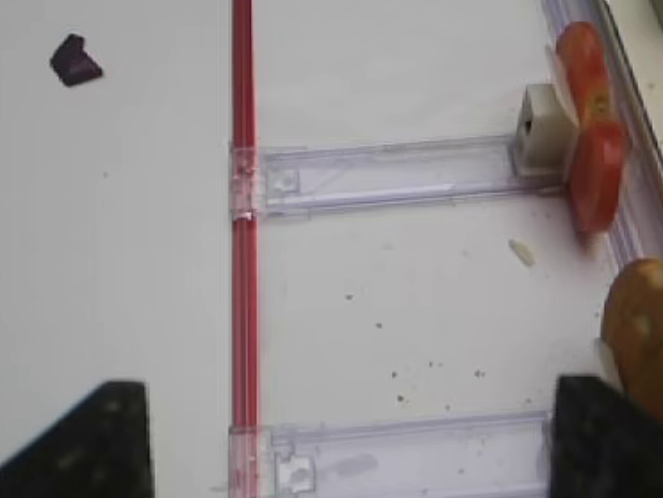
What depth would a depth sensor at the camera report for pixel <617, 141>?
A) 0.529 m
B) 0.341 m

B)

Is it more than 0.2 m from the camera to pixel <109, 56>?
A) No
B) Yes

B)

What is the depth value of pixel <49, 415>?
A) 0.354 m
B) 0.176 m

A)

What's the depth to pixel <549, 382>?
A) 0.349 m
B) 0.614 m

A)

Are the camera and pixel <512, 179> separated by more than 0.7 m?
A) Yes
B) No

B)

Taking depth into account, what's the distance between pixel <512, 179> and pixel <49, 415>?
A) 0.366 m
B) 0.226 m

B)

